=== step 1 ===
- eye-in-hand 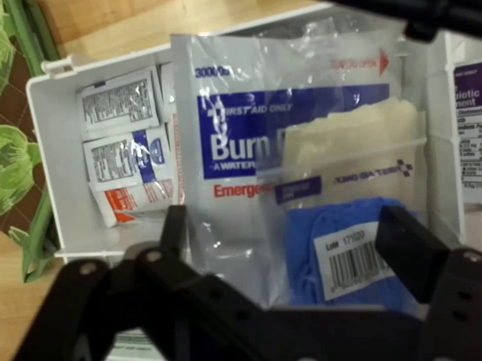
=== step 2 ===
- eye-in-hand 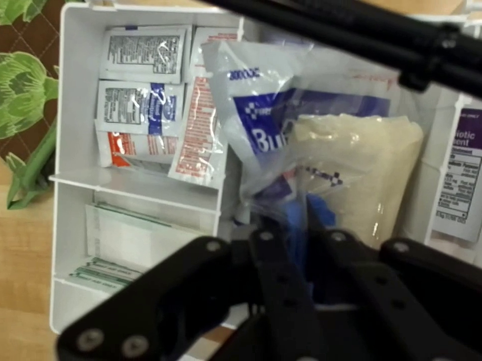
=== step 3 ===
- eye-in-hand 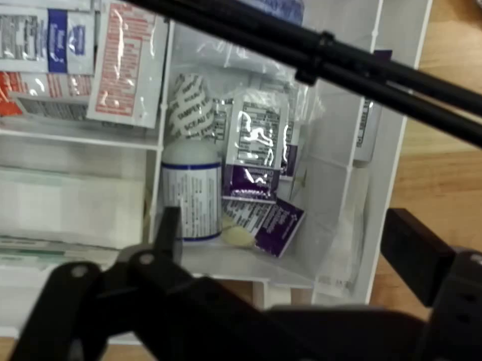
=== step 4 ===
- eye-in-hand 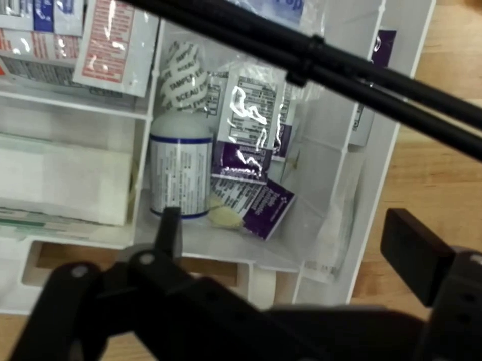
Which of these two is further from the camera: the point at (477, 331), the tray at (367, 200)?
Ranking the point at (477, 331) and the tray at (367, 200) by depth, the farther comes out as the tray at (367, 200).
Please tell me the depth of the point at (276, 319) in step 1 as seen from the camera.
Relative to the camera, the point at (276, 319) in step 1 sits at a depth of 8.2 cm.
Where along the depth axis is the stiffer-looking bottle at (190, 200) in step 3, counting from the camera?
The stiffer-looking bottle at (190, 200) in step 3 sits 20.0 cm from the camera.
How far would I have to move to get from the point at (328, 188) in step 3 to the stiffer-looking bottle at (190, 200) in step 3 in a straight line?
The straight-line distance between the point at (328, 188) in step 3 and the stiffer-looking bottle at (190, 200) in step 3 is 7.6 cm.
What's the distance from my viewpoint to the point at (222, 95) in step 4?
The point at (222, 95) in step 4 sits 20.6 cm from the camera.
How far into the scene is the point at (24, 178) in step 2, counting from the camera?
Seen from the camera, the point at (24, 178) in step 2 lies at a depth of 26.9 cm.
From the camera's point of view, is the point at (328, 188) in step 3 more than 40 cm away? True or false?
false
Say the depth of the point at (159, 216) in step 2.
The distance between the camera and the point at (159, 216) in step 2 comes out to 24.5 cm.
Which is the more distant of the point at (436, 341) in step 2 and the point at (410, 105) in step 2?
Between the point at (436, 341) in step 2 and the point at (410, 105) in step 2, the object deeper in the scene is the point at (410, 105) in step 2.
